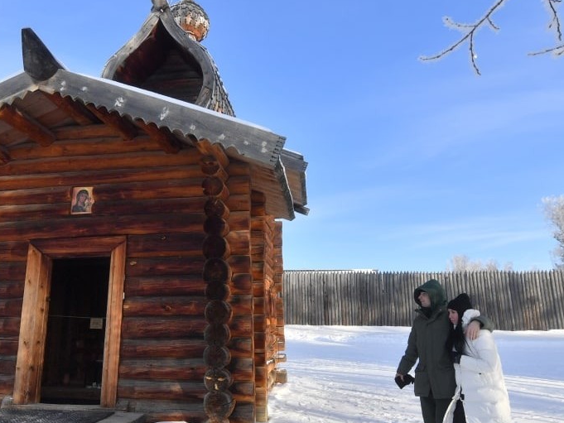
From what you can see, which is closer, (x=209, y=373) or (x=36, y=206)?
(x=209, y=373)

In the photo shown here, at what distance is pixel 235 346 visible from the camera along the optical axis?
575 cm

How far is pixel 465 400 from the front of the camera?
446cm

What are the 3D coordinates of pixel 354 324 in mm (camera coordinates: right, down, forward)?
(3205, 5114, 22011)

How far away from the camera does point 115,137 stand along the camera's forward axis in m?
6.51

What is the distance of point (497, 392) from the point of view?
4.36 meters

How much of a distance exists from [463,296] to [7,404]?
5558mm

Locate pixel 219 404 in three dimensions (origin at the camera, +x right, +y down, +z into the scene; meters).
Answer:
(-0.71, 2.14, 5.28)

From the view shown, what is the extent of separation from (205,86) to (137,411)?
536 centimetres

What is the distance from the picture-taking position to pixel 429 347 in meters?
4.94

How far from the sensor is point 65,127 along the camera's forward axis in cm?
668

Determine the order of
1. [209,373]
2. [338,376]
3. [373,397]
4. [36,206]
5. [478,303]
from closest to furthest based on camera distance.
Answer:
[209,373] → [36,206] → [373,397] → [338,376] → [478,303]

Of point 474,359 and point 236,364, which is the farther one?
point 236,364

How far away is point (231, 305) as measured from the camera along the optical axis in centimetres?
580

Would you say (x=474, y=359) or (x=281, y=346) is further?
(x=281, y=346)

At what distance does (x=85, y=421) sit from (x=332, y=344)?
13369mm

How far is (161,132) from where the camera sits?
593 cm

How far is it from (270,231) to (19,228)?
449 cm

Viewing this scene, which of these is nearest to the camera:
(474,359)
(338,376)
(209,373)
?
(474,359)

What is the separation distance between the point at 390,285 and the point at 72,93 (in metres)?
18.6

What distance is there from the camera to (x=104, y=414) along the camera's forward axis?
18.0 ft

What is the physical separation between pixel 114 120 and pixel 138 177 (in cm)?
82

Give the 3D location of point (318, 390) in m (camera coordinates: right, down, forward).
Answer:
(0.69, 3.55, 9.64)
